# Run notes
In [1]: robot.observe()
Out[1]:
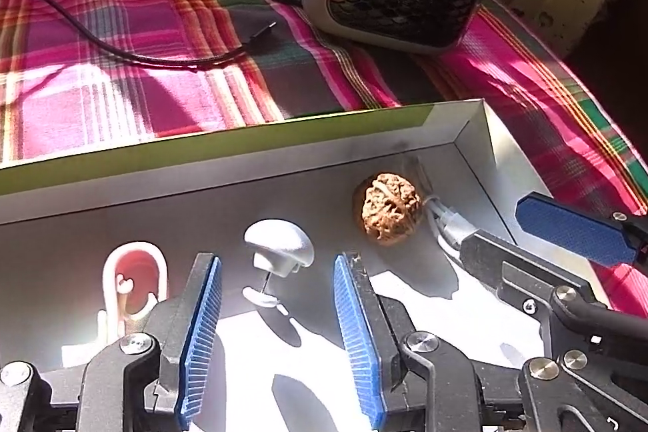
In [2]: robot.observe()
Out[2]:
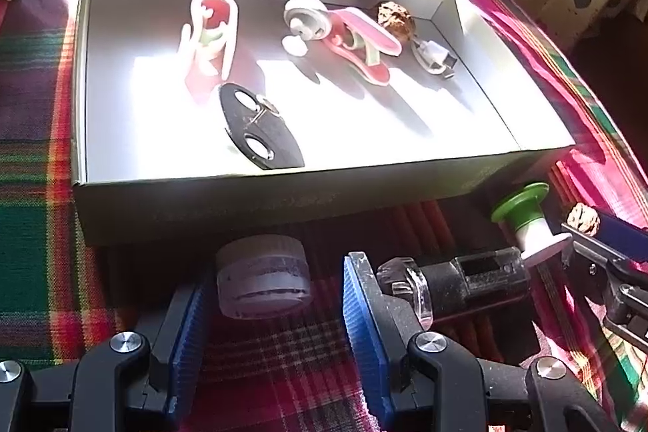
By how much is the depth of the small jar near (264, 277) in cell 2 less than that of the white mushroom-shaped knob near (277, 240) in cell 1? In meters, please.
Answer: 0.031 m
